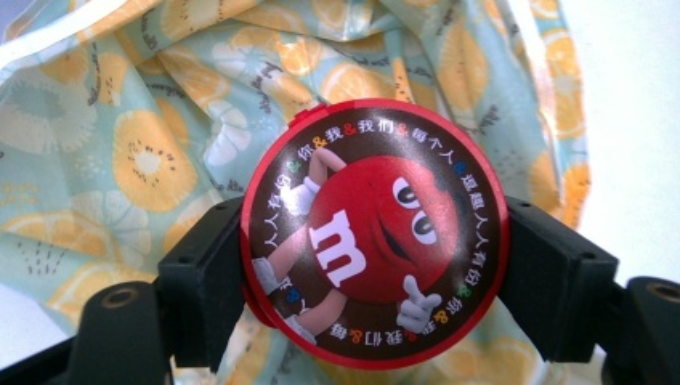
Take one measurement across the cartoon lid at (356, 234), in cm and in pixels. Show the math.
True size ~ 6.4 cm
Edges: (242, 234), (507, 234)
Apparent size = 507 - 242 = 265 px
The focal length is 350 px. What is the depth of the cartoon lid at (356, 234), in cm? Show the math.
Depth = focal length * true size / apparent size = 350 * 6.4 / 265 = 8.5 cm
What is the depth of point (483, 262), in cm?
8.4
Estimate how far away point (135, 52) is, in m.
0.17
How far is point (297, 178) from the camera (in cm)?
8.3
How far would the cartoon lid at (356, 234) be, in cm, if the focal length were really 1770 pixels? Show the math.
Depth = focal length * true size / apparent size = 1770 * 6.4 / 265 = 42.7 cm
